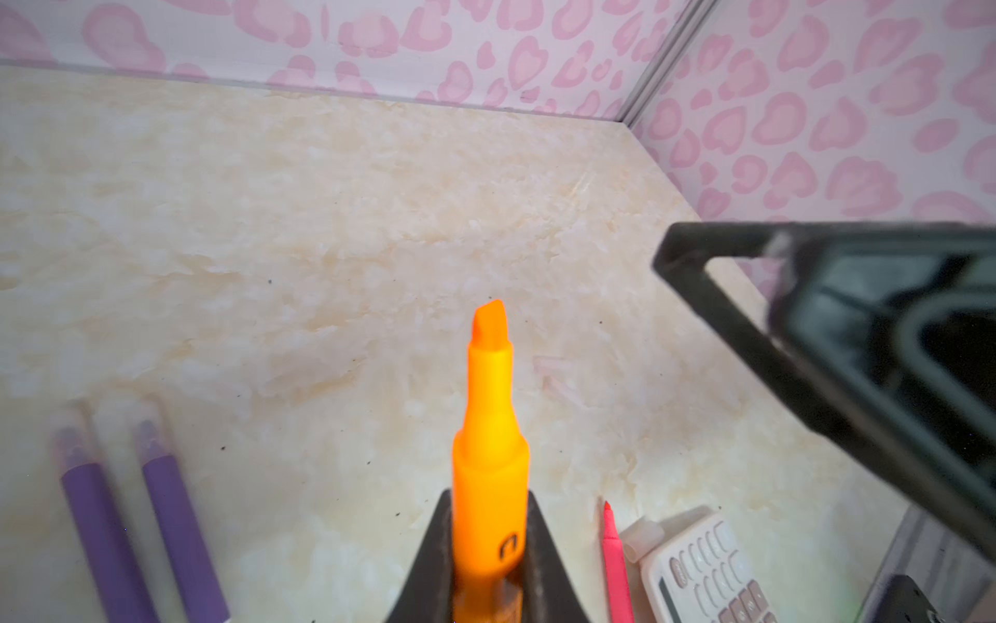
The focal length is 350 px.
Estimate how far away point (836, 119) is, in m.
0.51
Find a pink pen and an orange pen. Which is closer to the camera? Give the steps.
Pink pen: pixel (610, 543), depth ≈ 27.3 cm
Orange pen: pixel (489, 444), depth ≈ 6.3 cm
Depths: 6.3 < 27.3
Closer: orange pen
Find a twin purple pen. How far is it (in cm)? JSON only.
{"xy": [115, 572], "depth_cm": 17.5}
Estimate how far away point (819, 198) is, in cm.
53.6
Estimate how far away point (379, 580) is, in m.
0.22
